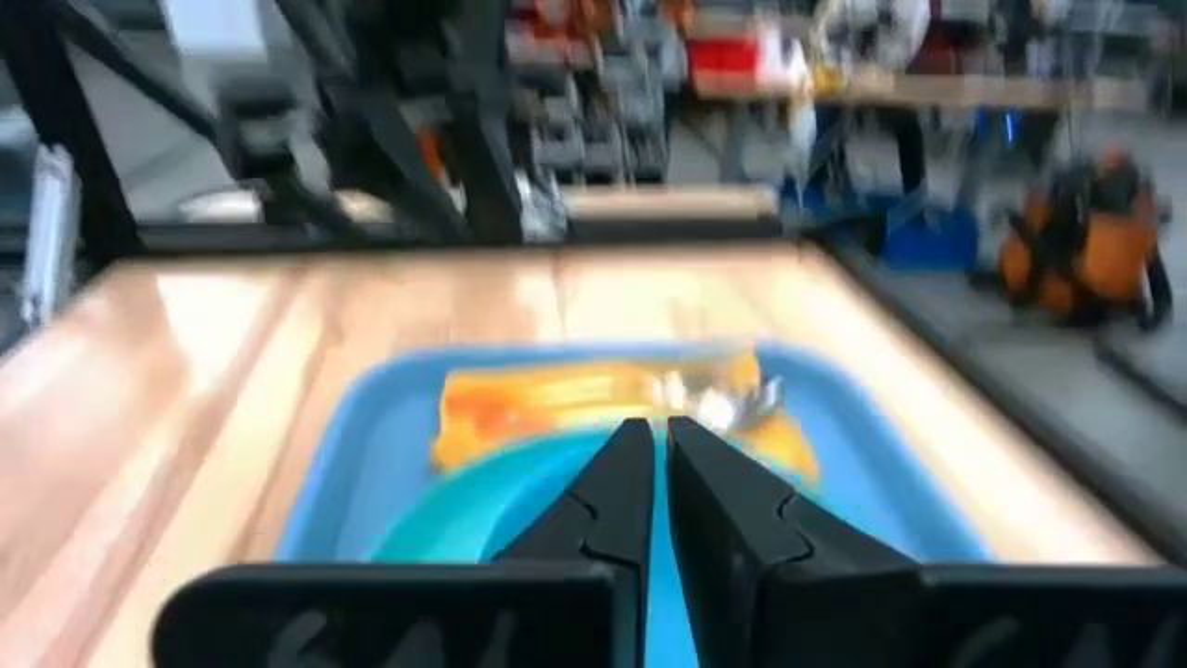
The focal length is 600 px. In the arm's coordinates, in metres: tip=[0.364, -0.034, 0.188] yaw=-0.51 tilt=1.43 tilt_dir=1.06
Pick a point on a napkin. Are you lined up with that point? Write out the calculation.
Napkin: at (575, 403)
Going straight down, the gripper lands: below the picture
Error right in the picture ≈ -0.020 m
Error up in the picture ≈ 0.252 m
Picture right, in the arm's axes = (cos(yaw), sin(yaw)) = (cos(-0.51), sin(-0.51)) = (0.873, -0.488)
Picture up, in the arm's axes = (-sin(yaw), cos(yaw)) = (0.488, 0.873)
Move = error right × picture right + error up × picture up = -0.020 × (0.873, -0.488) + 0.252 × (0.488, 0.873) = (0.106, 0.230) m
New position = tip + move = (0.364, -0.034) + (0.106, 0.230) = (0.470, 0.196) m
Distance to move = √(0.106² + 0.230²) = 0.253 m
Lined up (within 0.02 m)? 0.253 ≥ 0.02, so no
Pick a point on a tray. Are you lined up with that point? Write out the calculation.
Tray: at (371, 436)
Going straight down, the gripper lands: below the picture
Error right in the picture ≈ -0.150 m
Error up in the picture ≈ 0.222 m
Picture right, in the arm's axes = (cos(yaw), sin(yaw)) = (cos(-0.51), sin(-0.51)) = (0.873, -0.488)
Picture up, in the arm's axes = (-sin(yaw), cos(yaw)) = (0.488, 0.873)
Move = error right × picture right + error up × picture up = -0.150 × (0.873, -0.488) + 0.222 × (0.488, 0.873) = (-0.023, 0.267) m
New position = tip + move = (0.364, -0.034) + (-0.023, 0.267) = (0.341, 0.233) m
Distance to move = √((-0.023)² + 0.267²) = 0.268 m
Lined up (within 0.02 m)? 0.268 ≥ 0.02, so no
